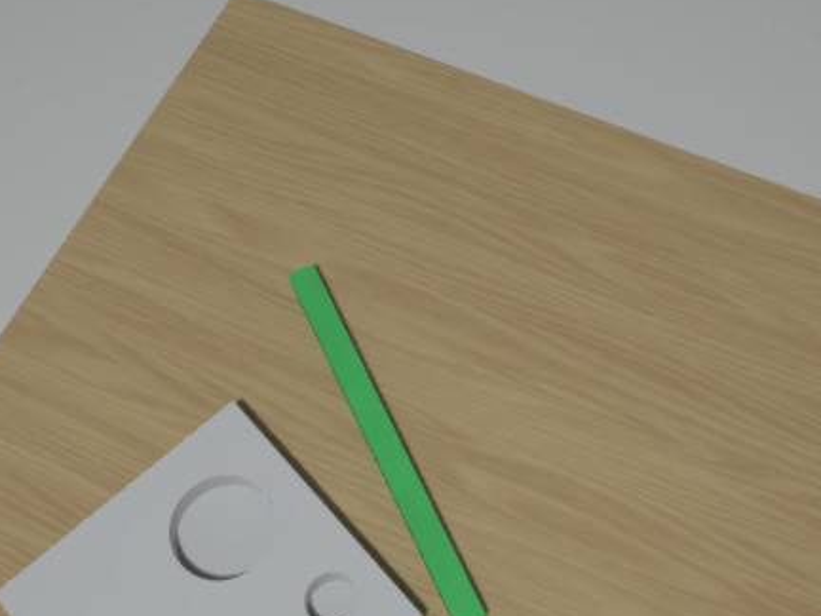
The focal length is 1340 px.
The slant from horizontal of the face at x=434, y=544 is 0°.
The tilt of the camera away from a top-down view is 26°.
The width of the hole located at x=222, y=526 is 0.047 metres.
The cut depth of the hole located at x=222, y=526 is 0.014 metres.
